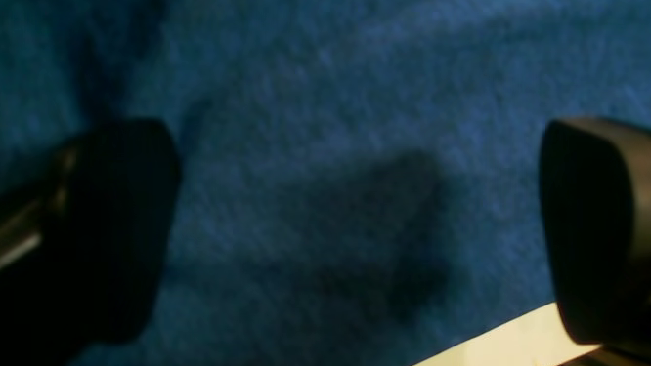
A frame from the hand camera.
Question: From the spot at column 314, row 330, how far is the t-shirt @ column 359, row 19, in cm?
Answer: Somewhere around 7.2 cm.

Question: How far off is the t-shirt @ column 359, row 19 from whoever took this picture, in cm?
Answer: Estimated at 12.0 cm.

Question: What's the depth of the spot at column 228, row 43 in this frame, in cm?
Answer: Roughly 11.5 cm from the viewpoint.

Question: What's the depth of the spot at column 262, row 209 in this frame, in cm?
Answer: The camera is 12.1 cm from the spot at column 262, row 209.

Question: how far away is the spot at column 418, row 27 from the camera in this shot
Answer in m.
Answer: I'd say 0.123 m.

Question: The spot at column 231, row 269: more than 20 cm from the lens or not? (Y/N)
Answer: N

